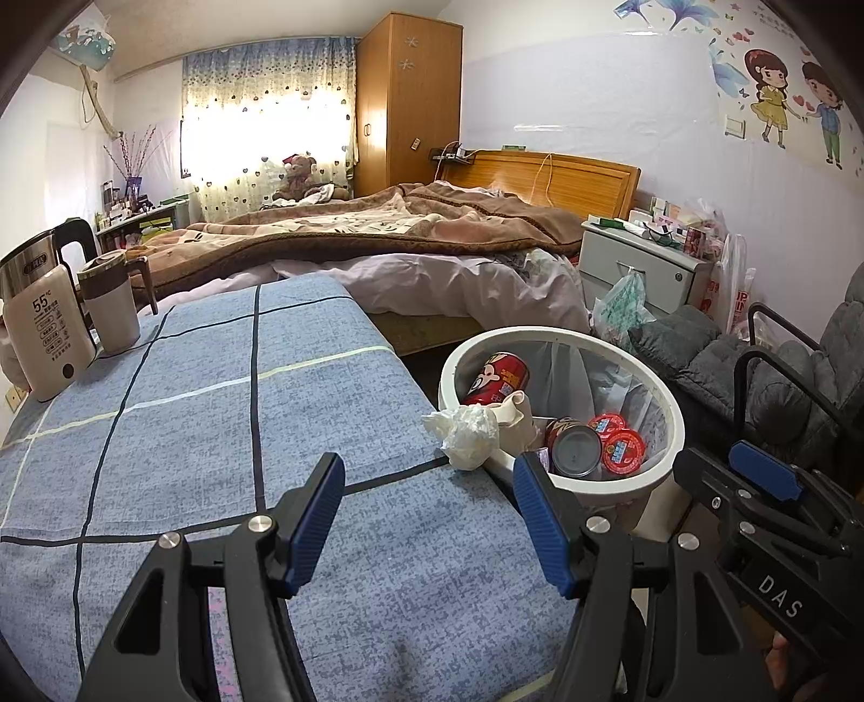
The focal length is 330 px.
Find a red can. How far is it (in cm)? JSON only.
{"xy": [505, 371], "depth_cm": 32.0}
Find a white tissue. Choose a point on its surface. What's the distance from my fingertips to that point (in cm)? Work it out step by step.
Where the fingertips would meet: at (426, 458), depth ≈ 13.1 cm
White tissue: at (466, 430), depth ≈ 19.5 cm
Ahead = object depth − fingertip depth = 19.5 − 13.1 = 6.4 cm
Right of the fingertips ≈ 2.4 cm
Down from the fingertips ≈ 0.0 cm
Total distance = √(ahead² + right² + down²) = √(6.4² + 2.4² + 0.0²) = 6.8 cm
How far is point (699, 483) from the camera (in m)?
0.103
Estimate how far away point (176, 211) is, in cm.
166.7
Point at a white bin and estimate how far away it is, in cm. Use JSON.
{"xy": [466, 362], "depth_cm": 32.9}
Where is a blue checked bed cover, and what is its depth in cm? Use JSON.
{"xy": [427, 598], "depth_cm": 13.8}
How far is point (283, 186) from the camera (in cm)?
219.8
